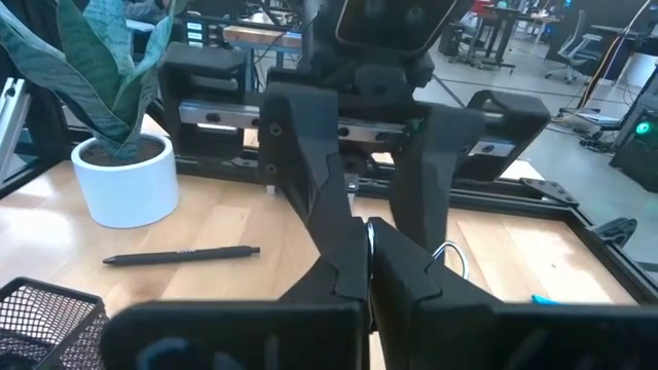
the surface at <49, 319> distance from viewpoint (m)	0.182
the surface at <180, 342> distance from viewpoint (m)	0.034
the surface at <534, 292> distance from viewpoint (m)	0.346
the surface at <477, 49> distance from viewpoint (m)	4.446
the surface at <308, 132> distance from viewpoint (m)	0.138
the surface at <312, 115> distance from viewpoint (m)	0.138
